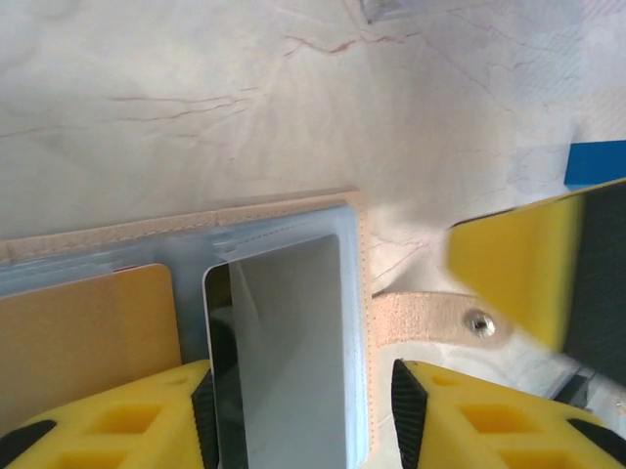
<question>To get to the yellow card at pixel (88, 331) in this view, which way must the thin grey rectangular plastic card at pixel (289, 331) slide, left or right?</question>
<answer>left</answer>
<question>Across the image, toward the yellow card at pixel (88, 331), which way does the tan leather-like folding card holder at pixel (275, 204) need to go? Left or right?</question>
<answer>left</answer>
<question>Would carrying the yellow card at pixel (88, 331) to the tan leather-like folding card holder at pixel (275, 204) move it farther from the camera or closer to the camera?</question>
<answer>farther</answer>
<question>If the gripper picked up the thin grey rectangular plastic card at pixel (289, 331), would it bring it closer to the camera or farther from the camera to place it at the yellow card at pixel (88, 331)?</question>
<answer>closer</answer>
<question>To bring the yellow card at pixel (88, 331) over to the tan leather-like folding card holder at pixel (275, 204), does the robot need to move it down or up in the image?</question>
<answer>up</answer>
